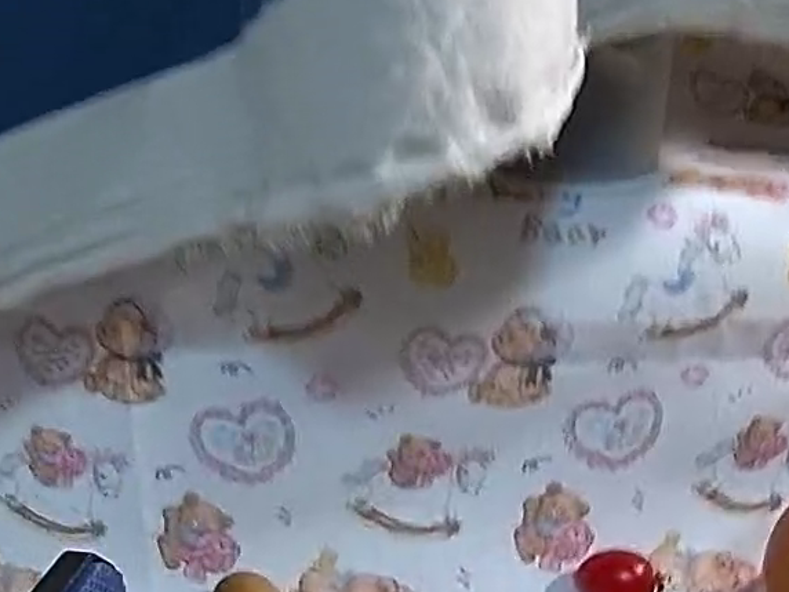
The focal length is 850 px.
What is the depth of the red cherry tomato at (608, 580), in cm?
31.0
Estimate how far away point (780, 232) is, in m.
0.28
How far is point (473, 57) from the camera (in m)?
0.16
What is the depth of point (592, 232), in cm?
27.6
